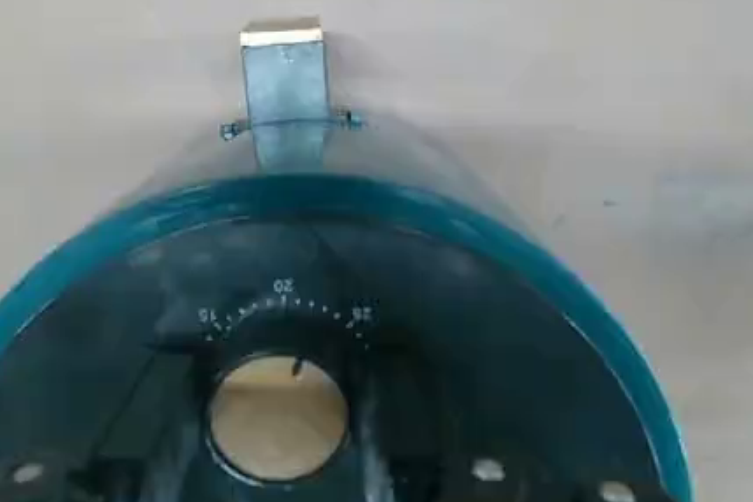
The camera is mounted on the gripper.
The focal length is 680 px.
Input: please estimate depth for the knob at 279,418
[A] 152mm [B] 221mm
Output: A
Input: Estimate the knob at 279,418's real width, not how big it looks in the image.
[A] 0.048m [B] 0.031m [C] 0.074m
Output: B
